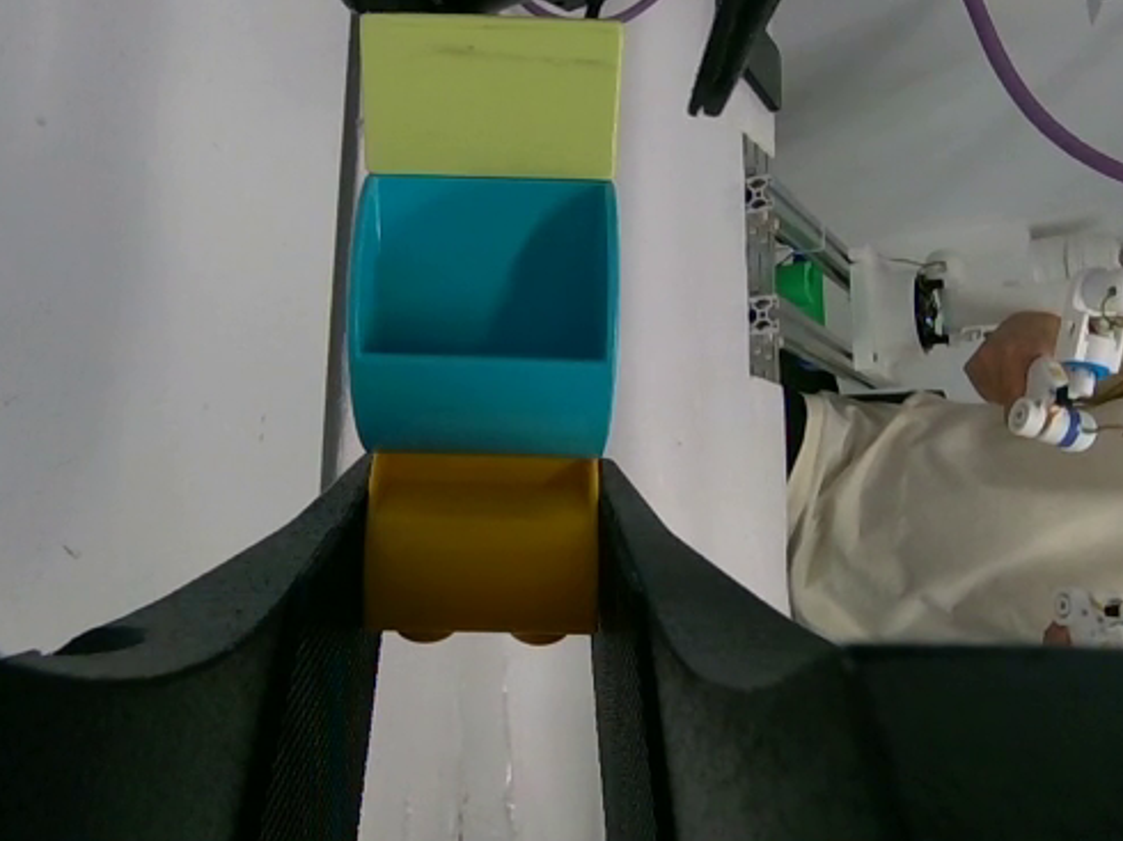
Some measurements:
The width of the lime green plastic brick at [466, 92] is 1.8 centimetres.
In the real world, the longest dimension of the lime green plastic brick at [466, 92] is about 2.9 centimetres.
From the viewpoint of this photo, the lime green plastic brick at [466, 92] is 10.4 centimetres away.
